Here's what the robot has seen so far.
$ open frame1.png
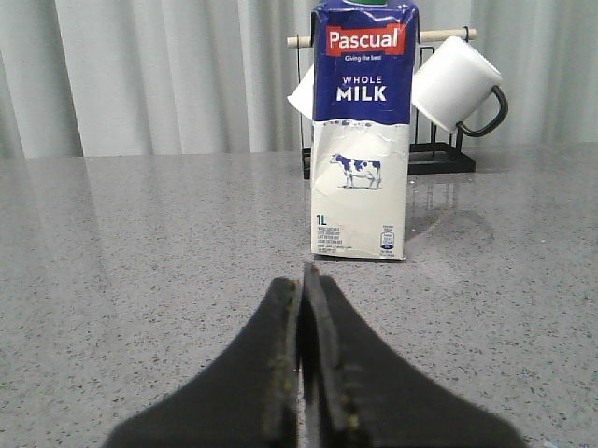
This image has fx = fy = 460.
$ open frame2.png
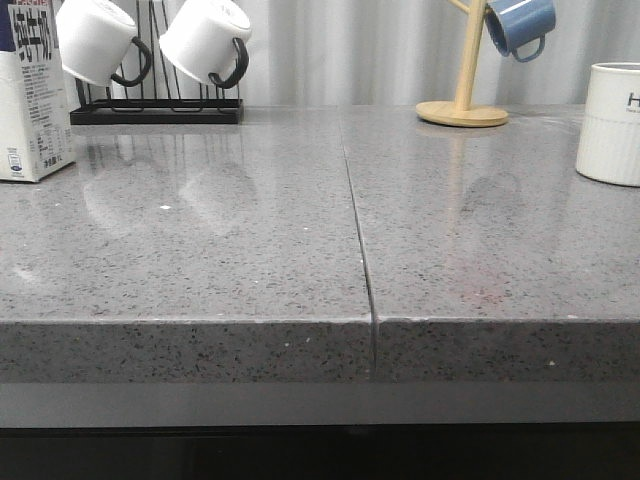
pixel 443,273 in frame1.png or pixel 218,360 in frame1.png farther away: pixel 443,273 in frame1.png
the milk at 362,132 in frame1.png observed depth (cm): 34
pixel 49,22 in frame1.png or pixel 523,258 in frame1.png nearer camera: pixel 523,258 in frame1.png
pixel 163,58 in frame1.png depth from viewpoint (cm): 75
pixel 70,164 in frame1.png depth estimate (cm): 76
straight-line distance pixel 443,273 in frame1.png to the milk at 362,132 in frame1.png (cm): 12
